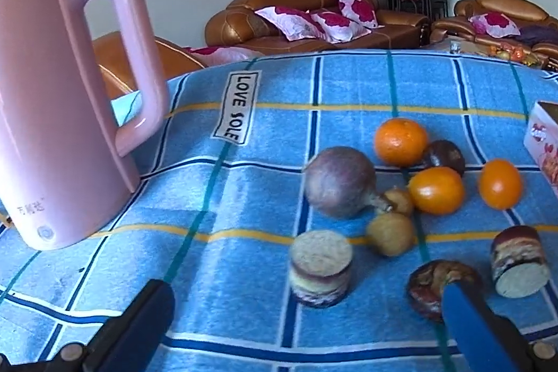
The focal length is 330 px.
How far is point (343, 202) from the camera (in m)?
0.197
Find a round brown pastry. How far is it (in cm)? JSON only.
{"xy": [426, 282], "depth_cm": 15.2}
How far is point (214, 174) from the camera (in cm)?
25.8
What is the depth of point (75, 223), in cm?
21.4
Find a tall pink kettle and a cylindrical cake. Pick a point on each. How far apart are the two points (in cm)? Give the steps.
Tall pink kettle: at (49, 139), depth ~ 18.1 cm
Cylindrical cake: at (320, 256), depth ~ 16.1 cm
Gap in the image plane ~ 20.7 cm
Depth gap = 18.1 - 16.1 = 2.0 cm
Straight-line distance = sqrt(gap in the image plane**2 + depth gap**2) = sqrt(20.7**2 + 2.0**2) = 20.8 cm
